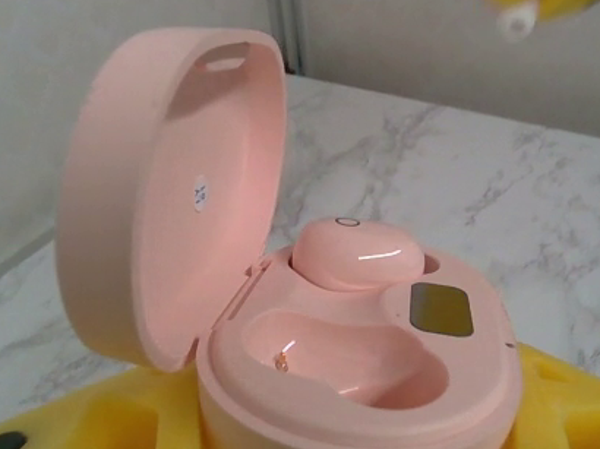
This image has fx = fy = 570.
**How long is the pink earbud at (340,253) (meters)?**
0.021

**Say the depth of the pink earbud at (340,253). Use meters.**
0.085

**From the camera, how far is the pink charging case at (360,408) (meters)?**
0.056

